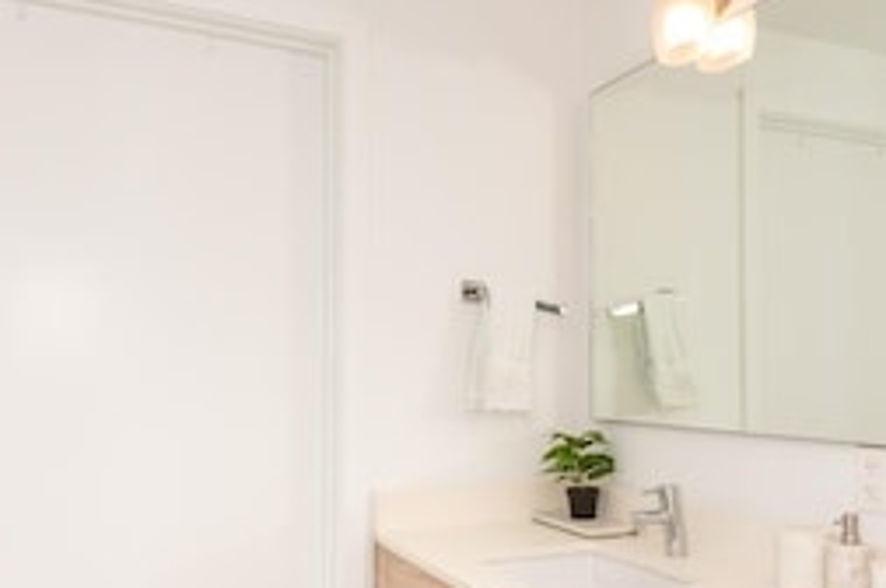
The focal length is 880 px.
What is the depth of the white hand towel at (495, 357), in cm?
223.4
